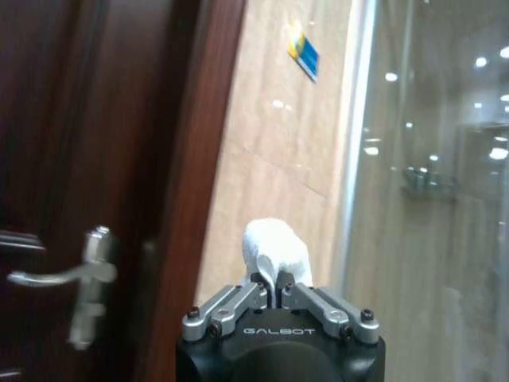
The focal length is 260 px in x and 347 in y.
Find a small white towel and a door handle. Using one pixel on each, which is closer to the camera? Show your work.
Small white towel: at (273, 248), depth ≈ 19.4 cm
Door handle: at (96, 274), depth ≈ 42.2 cm
Compare the depths: 19.4 < 42.2
Closer to the camera: small white towel
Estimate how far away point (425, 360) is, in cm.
64.9
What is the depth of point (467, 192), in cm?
65.2
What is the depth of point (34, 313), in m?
0.378
